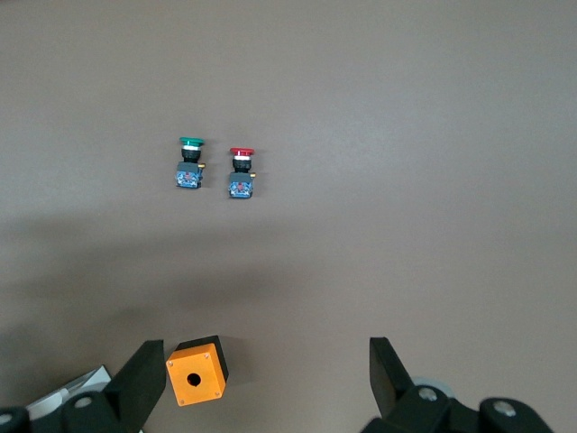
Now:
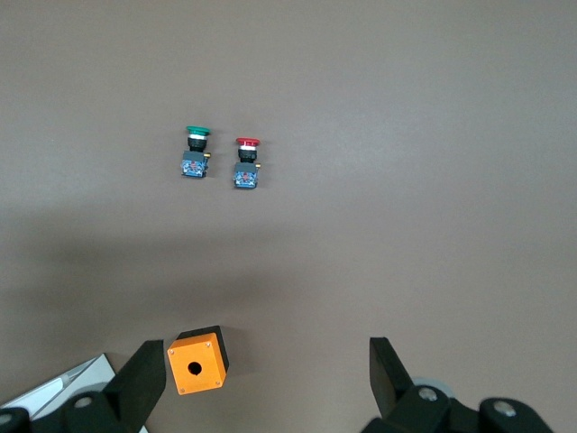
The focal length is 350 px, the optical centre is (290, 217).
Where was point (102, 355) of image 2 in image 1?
[101, 367]
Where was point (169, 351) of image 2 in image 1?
[168, 362]
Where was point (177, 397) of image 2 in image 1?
[176, 408]
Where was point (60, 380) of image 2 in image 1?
[60, 394]
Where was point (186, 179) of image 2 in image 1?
[180, 190]
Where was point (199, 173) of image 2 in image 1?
[194, 184]
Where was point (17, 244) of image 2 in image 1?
[14, 258]
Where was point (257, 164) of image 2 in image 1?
[252, 174]
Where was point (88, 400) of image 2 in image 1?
on the gripper
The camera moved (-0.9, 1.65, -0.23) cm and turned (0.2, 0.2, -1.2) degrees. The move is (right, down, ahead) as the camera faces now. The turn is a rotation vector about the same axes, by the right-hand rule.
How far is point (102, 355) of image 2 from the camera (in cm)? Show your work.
Match in image 1: (101, 367)
Lens distortion: small
Corrected for the turn = (101, 367) rotated by (-0.2, -0.2, 1.2) degrees = (96, 365)
Shift in y = 365 - 355 = 10 px
Pixels from centre = 365 - 217 = 148 px
Depth = (focal length × move down - pixels from centre × move ahead) / shift = (350 × 1.65 - 148 × (-0.23)) / 10 = (577.5 - (-34.04)) / 10 = 611.54 / 10 = 61.2 cm
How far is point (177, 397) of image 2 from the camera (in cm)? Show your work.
Match in image 1: (176, 408)
Lens distortion: small
Corrected for the turn = (176, 408) rotated by (-0.2, -0.2, 1.2) degrees = (170, 407)
Shift in y = 407 - 397 = 10 px
Pixels from centre = 407 - 217 = 190 px
Depth = (focal length × move down - pixels from centre × move ahead) / shift = (350 × 1.65 - 190 × (-0.23)) / 10 = (577.5 - (-43.7)) / 10 = 621.2 / 10 = 62.1 cm
